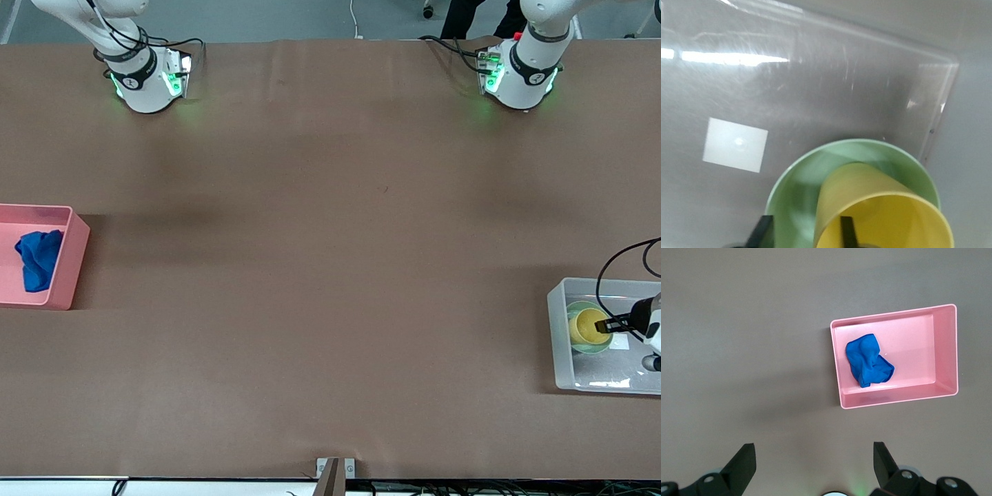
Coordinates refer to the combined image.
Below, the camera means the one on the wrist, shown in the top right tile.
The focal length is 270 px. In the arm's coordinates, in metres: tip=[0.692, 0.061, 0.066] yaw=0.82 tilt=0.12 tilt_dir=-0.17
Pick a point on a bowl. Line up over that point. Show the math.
Bowl: pixel (796, 196)
Spot straight below the gripper: (805, 242)
Gap right in the image ≈ -0.006 m
Gap up in the image ≈ 0.008 m
Image right, in the arm's axes = (cos(yaw), sin(yaw)) = (cos(0.82), sin(0.82)) = (0.682, 0.731)
Image up, in the arm's axes = (-sin(yaw), cos(yaw)) = (-0.731, 0.682)
Move = gap right · image right + gap up · image up = -0.006 · (0.682, 0.731) + 0.008 · (-0.731, 0.682) = (-0.010, 0.001) m
Goal = tip + move = (0.692, 0.061) + (-0.010, 0.001) = (0.682, 0.062) m
Distance to move = √((-0.010)² + 0.001²) = 0.010 m
Lined up to begin with (within 0.02 m)? 0.010 < 0.02, so yes
